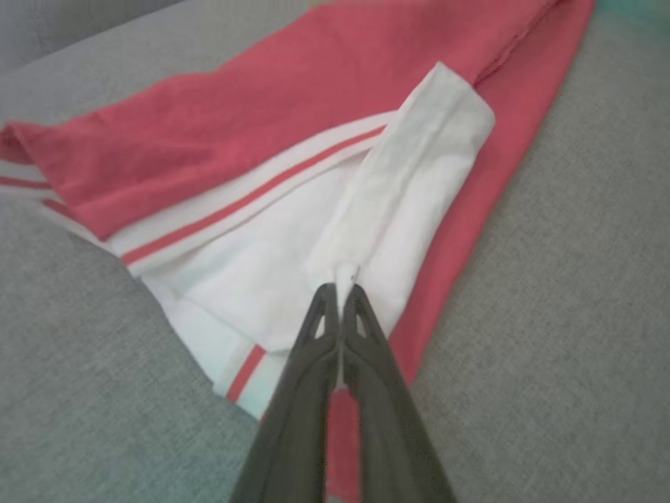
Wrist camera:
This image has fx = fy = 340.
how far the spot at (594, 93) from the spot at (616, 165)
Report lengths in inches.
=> Just about 2.4 in.
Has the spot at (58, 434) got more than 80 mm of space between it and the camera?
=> yes
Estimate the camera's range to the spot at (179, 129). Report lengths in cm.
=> About 14.7 cm.
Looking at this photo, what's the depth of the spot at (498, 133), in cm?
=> Roughly 17.7 cm from the viewpoint.
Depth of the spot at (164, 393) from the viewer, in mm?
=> Depth: 112 mm.
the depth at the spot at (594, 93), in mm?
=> Roughly 210 mm from the viewpoint.
